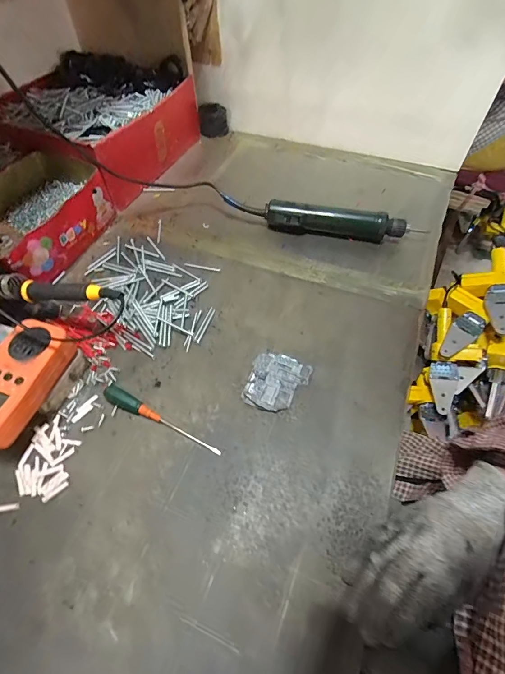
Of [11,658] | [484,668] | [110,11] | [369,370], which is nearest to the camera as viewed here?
[484,668]

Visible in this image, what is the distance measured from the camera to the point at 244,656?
273mm

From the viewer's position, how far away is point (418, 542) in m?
0.274

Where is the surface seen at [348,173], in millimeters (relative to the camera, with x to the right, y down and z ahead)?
(183, -311, 664)

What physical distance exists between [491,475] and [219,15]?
0.810 metres

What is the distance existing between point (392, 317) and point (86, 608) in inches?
17.48

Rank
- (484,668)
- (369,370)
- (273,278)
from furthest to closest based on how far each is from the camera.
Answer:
(273,278) > (369,370) > (484,668)

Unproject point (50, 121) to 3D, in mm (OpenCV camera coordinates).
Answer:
(-330, -352, 569)

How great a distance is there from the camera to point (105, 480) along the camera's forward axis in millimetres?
351

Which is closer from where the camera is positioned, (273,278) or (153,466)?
(153,466)

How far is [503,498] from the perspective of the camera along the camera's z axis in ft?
0.987

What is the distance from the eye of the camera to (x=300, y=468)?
357 millimetres

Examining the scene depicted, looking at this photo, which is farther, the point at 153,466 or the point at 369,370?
the point at 369,370

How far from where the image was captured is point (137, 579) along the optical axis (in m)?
0.303

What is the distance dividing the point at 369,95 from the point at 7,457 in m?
0.861

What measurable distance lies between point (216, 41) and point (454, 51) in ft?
1.376

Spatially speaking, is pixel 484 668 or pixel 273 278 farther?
pixel 273 278

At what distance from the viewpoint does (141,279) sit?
1.649ft

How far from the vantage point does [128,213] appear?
59.8 cm

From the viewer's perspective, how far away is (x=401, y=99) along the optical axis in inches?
28.06

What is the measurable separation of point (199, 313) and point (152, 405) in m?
0.135

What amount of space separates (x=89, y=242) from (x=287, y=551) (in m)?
0.500

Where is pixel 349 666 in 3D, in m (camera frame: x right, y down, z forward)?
(0.075, 0.253, 0.267)
